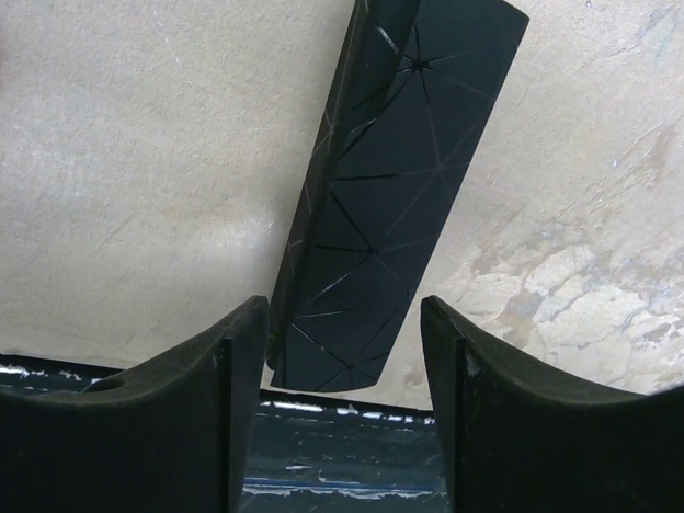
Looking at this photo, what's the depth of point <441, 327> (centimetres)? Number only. 12.1
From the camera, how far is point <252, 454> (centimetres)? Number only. 24.5
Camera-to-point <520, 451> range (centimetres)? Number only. 6.4
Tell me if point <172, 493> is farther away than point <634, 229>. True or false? False
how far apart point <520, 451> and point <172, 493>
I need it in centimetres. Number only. 5.8
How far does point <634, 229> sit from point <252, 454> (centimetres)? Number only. 25.5
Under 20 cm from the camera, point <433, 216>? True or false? True
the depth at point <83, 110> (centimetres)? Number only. 14.9
